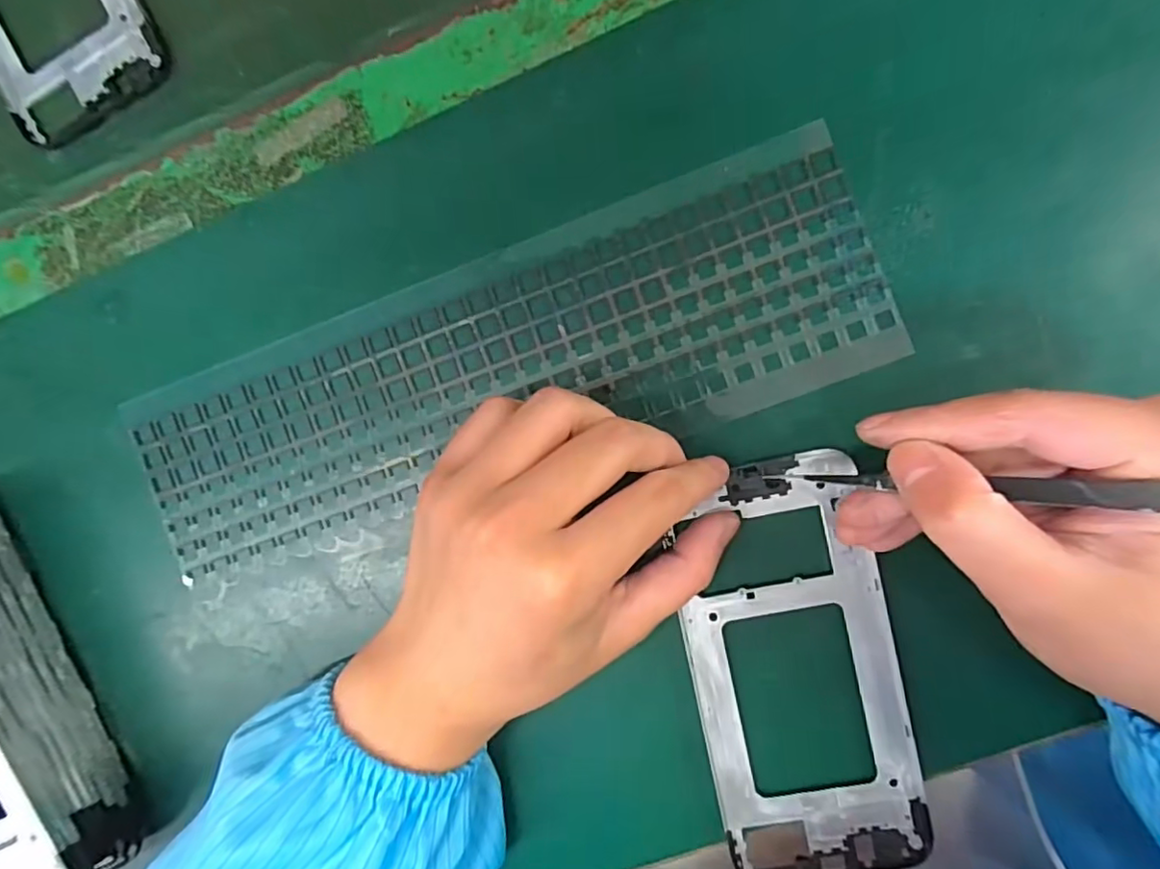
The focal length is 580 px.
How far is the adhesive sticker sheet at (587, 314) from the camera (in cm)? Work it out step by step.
Edge pixels: (154, 503), (867, 239)
True size ≈ 30.3 cm
Size in pixels = √((867 − 154)² + (503 − 239)²) = 760 px
Distance = focal length × true size / size in pixels = 580 × 30.3 / 760 = 23.1 cm
